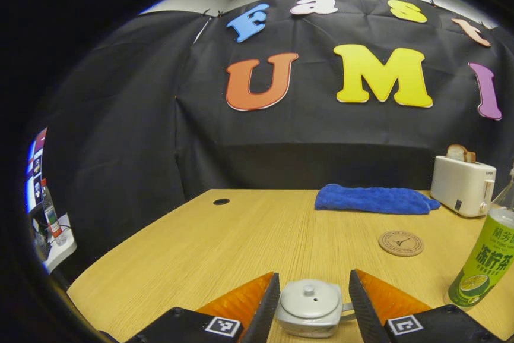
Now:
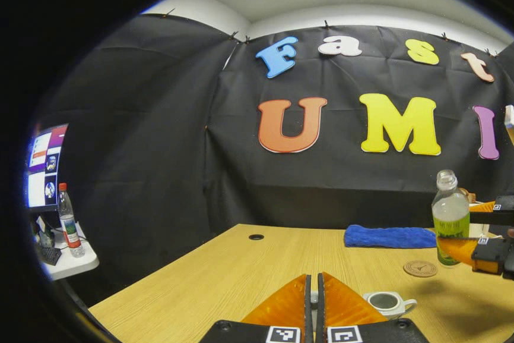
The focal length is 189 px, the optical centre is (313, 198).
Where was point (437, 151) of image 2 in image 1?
[428, 103]
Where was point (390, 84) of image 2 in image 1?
[369, 36]
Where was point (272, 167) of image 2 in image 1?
[240, 126]
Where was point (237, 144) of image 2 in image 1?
[206, 108]
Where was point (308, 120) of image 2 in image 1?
[278, 75]
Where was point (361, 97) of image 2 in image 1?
[336, 48]
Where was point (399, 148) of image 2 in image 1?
[382, 98]
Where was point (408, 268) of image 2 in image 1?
[383, 242]
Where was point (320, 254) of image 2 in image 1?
[280, 220]
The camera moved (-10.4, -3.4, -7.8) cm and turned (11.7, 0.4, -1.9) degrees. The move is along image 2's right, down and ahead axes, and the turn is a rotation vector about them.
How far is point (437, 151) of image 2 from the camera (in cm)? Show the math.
Match in image 1: (428, 103)
Lens distortion: too large to triangulate
Depth ≈ 63.4 cm
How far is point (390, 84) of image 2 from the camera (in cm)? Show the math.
Match in image 1: (369, 36)
Lens distortion: too large to triangulate
Depth ≈ 65.2 cm
